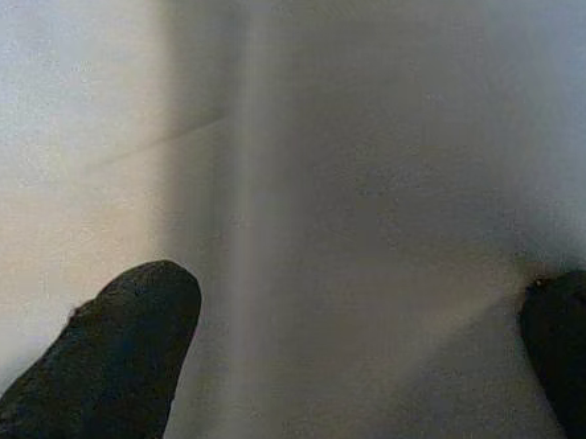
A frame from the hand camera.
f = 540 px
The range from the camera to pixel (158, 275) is 0.096 metres.
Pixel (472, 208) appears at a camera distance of 0.105 metres.
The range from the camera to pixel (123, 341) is 0.071 metres.
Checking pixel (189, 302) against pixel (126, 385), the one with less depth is pixel (126, 385).
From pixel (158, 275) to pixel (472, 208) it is 0.061 metres.
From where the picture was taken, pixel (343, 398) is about 0.100 metres away.
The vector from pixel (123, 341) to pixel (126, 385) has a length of 0.006 metres.
